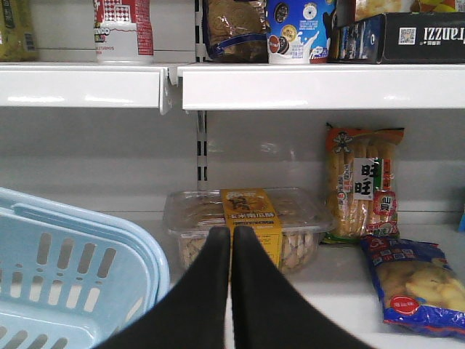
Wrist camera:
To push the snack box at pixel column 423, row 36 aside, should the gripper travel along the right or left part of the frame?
right
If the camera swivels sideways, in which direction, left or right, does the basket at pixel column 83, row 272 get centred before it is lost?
left
